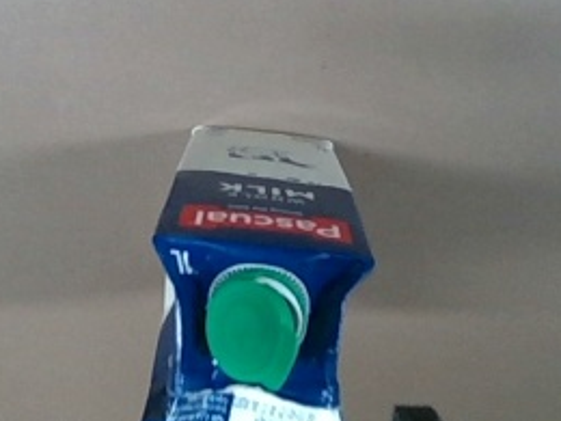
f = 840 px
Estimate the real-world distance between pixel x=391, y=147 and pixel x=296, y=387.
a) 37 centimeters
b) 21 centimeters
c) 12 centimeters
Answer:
b)
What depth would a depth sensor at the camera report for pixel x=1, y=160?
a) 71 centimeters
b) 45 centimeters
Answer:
b)
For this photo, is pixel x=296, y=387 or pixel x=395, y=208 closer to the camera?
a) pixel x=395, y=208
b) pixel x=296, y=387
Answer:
b)
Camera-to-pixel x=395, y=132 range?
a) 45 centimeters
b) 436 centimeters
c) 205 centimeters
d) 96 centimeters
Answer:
a)
